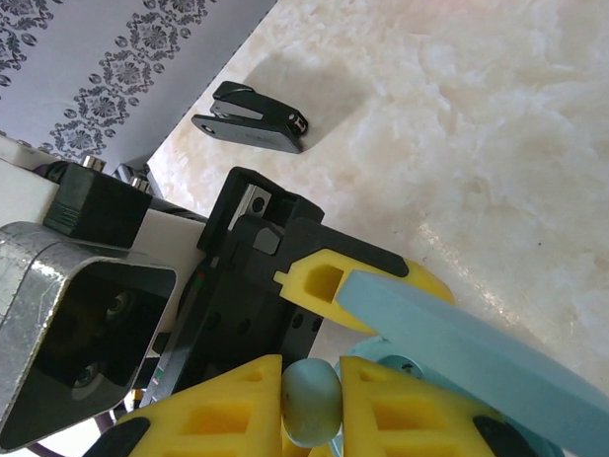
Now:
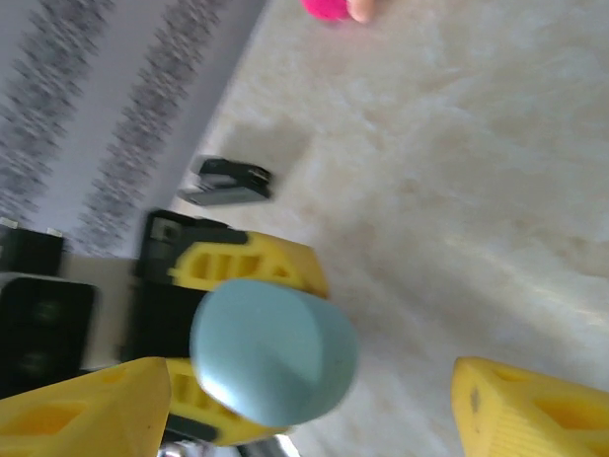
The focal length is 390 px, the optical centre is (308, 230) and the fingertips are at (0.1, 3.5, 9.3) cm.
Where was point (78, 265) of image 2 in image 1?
[148, 226]
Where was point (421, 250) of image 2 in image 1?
[476, 258]
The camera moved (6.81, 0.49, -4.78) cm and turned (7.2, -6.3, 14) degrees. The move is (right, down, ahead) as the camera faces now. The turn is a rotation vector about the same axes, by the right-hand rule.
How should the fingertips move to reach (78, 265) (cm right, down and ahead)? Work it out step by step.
In image 1: (148, 226)
Lens distortion: small
Corrected for the turn = (148, 226) rotated by (-7.2, 6.3, -14) degrees = (204, 307)
Parallax in x = 204 - 78 = 126 px
Pixels from centre = 204 - 308 = -104 px
Depth = (focal length * move right - pixels from centre * move ahead) / parallax = (390 * 6.81 - (-104) * (-4.78)) / 126 = (2655.9 - 497.12) / 126 = 2158.78 / 126 = 17.1 cm
Right of the camera = (x - centre x) * depth / focal length = (78 - 308) * 17.1 / 390 = -10.1 cm
Down from the camera = (y - centre y) * depth / focal length = (265 - 230) * 17.1 / 390 = 1.5 cm
From the fingertips = (right, down, depth) - fingertips = (-10.1, 1.5, 17.1) - (0.1, 3.5, 9.3) = (-10.2, -2.0, 7.8) cm
If I closed now, would that point be between the fingertips? no
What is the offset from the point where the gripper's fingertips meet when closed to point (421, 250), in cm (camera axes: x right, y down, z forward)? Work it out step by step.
In image 1: (476, 258)
Lens distortion: small
Corrected for the turn = (476, 258) rotated by (-7.2, 6.3, -14) degrees = (540, 260)
Parallax in x = 540 - 421 = 119 px
Pixels from centre = 540 - 308 = 232 px
Depth = (focal length * move right - pixels from centre * move ahead) / parallax = (390 * 6.81 - 232 * (-4.78)) / 119 = (2655.9 - (-1108.96)) / 119 = 3764.86 / 119 = 31.6 cm
Right of the camera = (x - centre x) * depth / focal length = (421 - 308) * 31.6 / 390 = 9.2 cm
Down from the camera = (y - centre y) * depth / focal length = (250 - 230) * 31.6 / 390 = 1.6 cm
From the fingertips = (right, down, depth) - fingertips = (9.2, 1.6, 31.6) - (0.1, 3.5, 9.3) = (9.1, -1.9, 22.3) cm
If I closed now, would that point be between the fingertips? no
